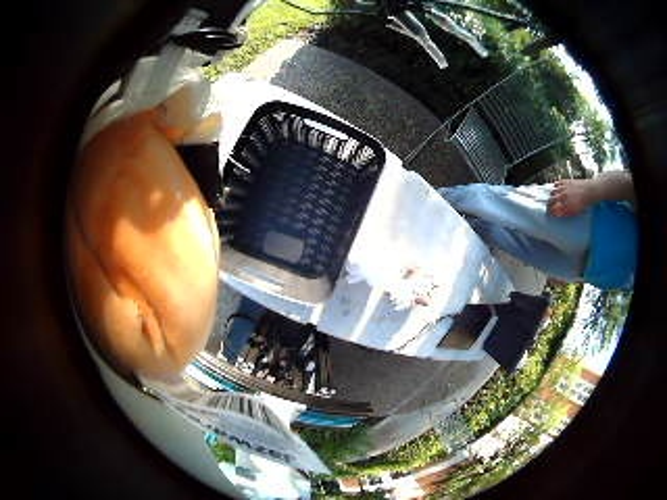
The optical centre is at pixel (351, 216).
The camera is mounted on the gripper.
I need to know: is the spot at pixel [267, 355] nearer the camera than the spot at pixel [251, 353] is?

no

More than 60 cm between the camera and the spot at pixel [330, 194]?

no

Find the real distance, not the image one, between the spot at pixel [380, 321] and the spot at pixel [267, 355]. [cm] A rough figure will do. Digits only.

44

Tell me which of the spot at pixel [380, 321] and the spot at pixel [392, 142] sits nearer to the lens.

spot at pixel [380, 321]

